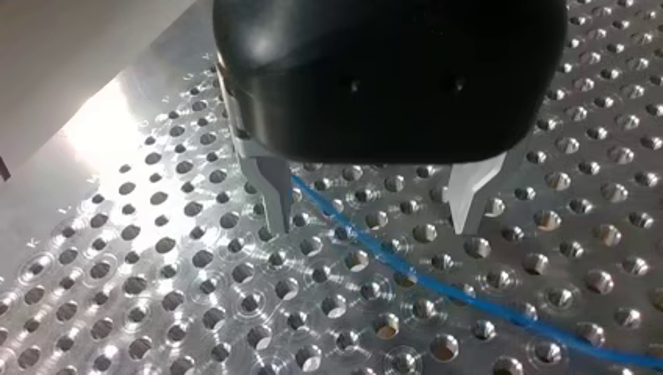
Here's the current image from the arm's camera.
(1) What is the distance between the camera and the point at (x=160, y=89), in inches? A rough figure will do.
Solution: 11in.
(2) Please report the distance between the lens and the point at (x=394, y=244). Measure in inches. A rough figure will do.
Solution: 7in.
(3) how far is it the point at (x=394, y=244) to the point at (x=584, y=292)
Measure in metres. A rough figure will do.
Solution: 0.07m.
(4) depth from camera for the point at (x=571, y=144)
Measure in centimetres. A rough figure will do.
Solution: 20cm.
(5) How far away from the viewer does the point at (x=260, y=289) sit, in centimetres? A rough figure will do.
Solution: 18cm.
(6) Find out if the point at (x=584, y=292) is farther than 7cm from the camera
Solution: Yes.
